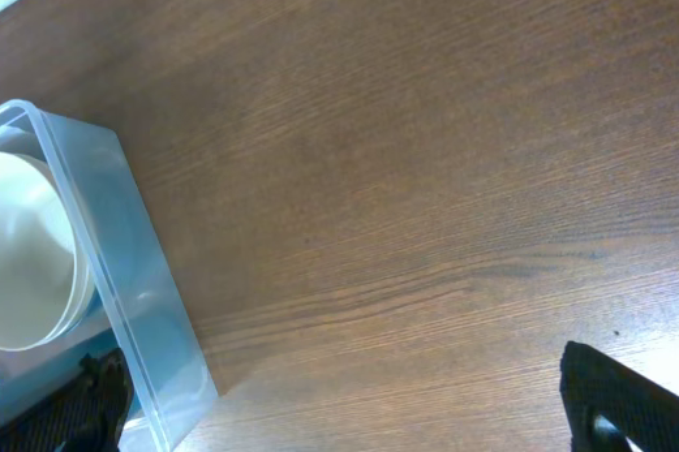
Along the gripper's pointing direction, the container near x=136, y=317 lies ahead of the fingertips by 0.204 metres.
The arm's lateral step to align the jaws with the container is 0.162 metres left.
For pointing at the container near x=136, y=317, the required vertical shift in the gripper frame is down.
